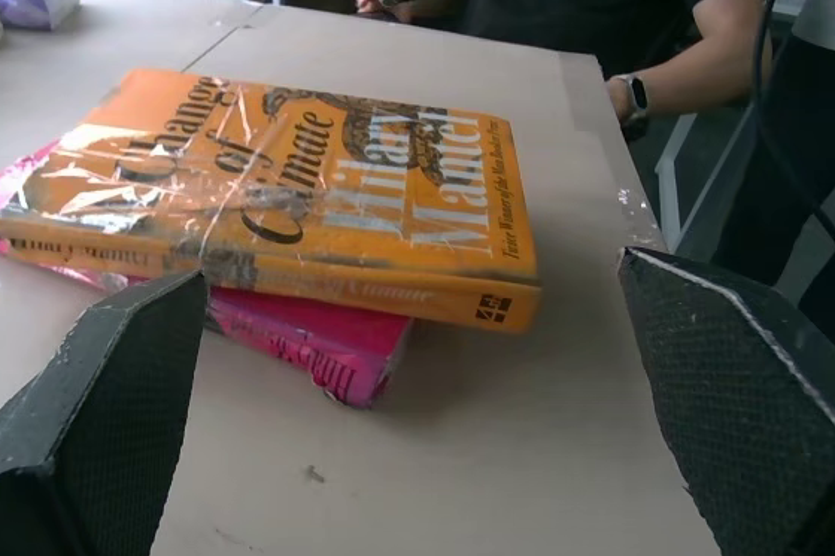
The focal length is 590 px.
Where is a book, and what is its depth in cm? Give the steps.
Pixel: (370, 204)
Opposite edges: (47, 157), (530, 227)
Span in pixels = √((530 − 47)² + (227 − 157)²) = 488 px
Real span ≈ 21.9 cm
Distance from the camera = focal length × real span / span in pixels = 590 × 21.9 / 488 = 26.5 cm
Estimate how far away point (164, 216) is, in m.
0.238
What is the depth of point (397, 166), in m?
0.279
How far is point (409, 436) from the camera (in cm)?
22.1
